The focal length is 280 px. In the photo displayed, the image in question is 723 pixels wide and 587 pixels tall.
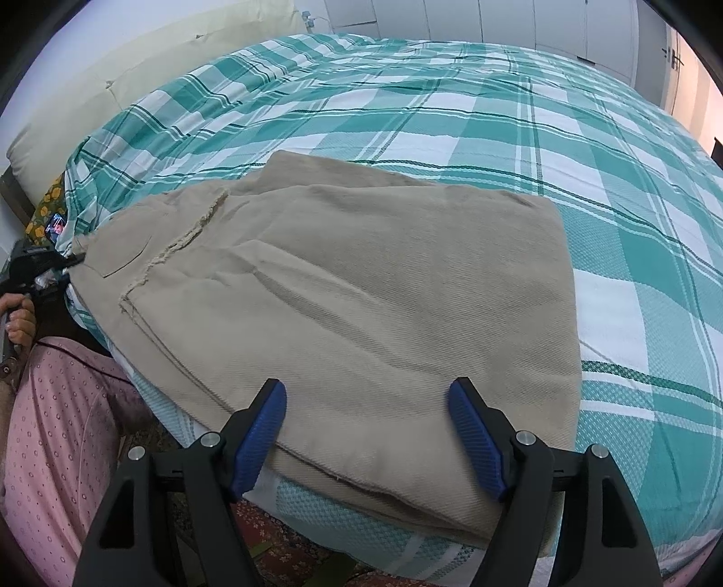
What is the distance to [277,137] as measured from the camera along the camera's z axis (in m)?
0.367

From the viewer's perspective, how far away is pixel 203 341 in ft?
0.485

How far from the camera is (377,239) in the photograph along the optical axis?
16.3 cm

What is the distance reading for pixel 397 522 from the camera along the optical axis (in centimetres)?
9.1

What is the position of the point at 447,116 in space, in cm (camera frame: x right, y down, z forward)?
(11.2, -26.7, 30.2)

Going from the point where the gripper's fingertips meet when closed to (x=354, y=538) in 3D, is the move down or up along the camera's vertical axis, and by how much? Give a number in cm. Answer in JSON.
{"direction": "down", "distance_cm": 6.7}

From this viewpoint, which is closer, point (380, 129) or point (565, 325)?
point (565, 325)

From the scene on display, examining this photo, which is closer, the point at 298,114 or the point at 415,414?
the point at 415,414

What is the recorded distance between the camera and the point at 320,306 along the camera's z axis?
14.9 cm

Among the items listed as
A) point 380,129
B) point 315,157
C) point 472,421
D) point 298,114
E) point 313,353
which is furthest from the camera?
point 298,114

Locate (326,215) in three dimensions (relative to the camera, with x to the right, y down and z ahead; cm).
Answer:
(-2.7, -6.8, 18.8)

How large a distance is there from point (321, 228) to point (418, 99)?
355mm

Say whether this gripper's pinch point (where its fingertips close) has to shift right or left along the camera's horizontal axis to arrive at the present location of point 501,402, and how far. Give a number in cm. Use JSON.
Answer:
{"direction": "right", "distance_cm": 5.7}

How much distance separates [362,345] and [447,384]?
44 mm

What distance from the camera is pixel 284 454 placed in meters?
0.107

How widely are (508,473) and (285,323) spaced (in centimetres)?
12.6

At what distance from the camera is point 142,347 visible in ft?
0.531

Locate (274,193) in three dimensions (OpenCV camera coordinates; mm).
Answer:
(-82, -107, 228)

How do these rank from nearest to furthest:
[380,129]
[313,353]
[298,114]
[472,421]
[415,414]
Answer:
[472,421], [415,414], [313,353], [380,129], [298,114]

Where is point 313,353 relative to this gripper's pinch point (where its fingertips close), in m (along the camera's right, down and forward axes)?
(-0.027, -0.016, 0.003)

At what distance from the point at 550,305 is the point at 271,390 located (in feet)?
0.447

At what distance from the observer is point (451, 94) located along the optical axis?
346 millimetres

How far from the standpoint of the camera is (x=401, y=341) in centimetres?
13.0

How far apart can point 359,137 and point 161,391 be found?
342 millimetres

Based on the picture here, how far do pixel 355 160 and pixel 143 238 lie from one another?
26.5cm

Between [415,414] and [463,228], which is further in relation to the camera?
[463,228]

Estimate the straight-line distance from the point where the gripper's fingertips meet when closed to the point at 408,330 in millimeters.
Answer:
33
